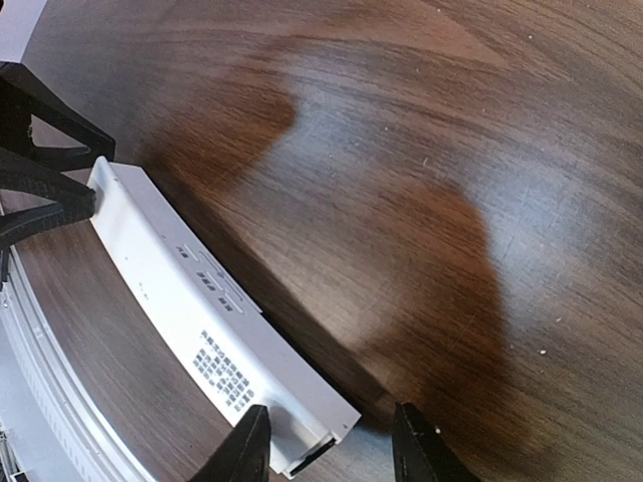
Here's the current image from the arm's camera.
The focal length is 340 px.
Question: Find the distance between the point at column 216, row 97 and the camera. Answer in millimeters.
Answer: About 136 millimeters.

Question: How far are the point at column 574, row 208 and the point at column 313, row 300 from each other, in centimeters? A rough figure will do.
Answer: About 9 centimeters.

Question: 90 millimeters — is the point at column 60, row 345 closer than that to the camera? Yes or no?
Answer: No.

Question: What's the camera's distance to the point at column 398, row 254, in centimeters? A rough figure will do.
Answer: About 10 centimeters.

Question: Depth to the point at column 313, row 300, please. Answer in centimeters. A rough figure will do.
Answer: About 12 centimeters.

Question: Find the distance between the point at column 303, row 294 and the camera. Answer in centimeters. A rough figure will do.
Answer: About 12 centimeters.

